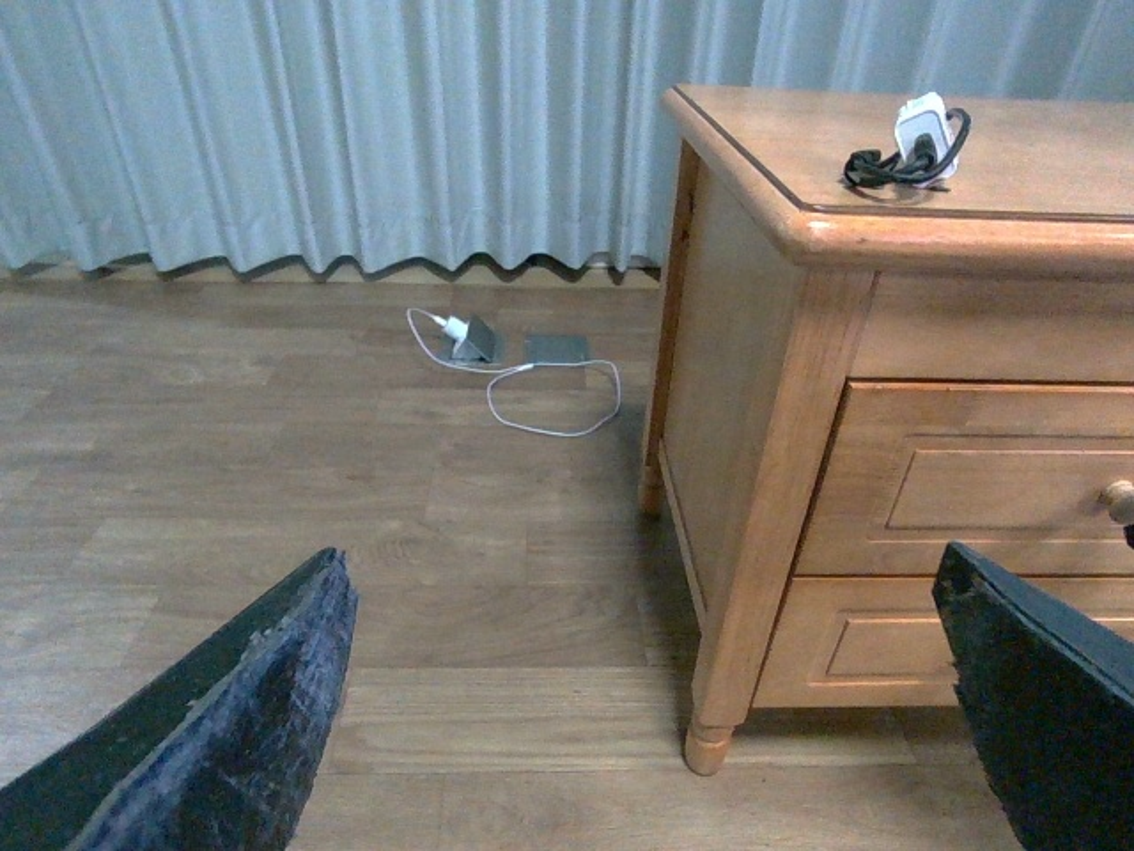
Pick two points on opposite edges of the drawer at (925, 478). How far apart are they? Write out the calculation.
Actual size ≈ 18.8 cm
Opposite edges: (821, 478), (1118, 478)
Apparent size = 1118 − 821 = 297 px
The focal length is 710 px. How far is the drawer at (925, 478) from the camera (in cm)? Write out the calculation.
Depth = focal length × actual size ÷ apparent size = 710 × 18.8 ÷ 297 = 44.9 cm
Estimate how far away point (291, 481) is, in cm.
99.4
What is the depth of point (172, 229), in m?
1.530
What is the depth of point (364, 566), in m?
0.863
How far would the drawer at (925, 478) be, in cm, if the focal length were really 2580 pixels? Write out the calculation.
Depth = focal length × actual size ÷ apparent size = 2580 × 18.8 ÷ 297 = 163.3 cm
